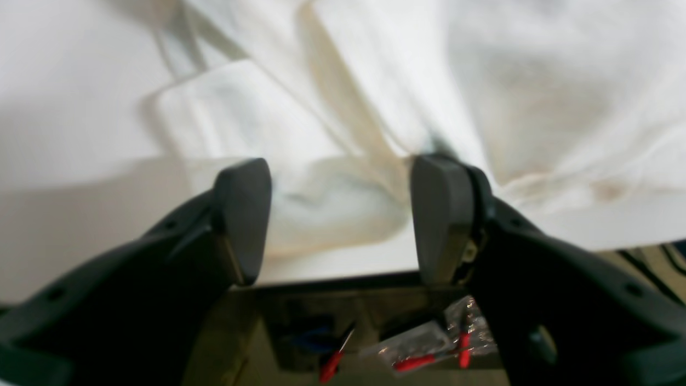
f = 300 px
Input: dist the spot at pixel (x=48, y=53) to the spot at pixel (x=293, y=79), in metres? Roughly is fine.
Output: 0.11 m
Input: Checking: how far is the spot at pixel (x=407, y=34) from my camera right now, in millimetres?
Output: Somewhere near 107 mm.
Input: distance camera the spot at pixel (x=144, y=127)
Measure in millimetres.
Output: The spot at pixel (x=144, y=127) sits about 137 mm away.
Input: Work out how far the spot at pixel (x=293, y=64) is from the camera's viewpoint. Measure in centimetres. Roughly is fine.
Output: Close to 12 cm.
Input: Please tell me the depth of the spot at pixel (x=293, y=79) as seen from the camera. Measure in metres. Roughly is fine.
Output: 0.12 m, roughly.
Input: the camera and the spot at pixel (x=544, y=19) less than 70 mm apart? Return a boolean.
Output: false
